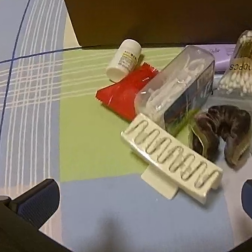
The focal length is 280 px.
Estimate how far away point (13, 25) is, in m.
0.369
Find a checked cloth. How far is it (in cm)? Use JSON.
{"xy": [13, 108], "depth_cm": 29.5}
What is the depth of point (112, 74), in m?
0.297
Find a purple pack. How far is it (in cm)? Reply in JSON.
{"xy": [222, 60], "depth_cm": 30.0}
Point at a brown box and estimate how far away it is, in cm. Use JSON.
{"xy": [205, 0], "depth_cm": 26.9}
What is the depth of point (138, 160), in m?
0.258
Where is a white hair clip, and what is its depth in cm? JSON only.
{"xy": [173, 163], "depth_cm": 21.1}
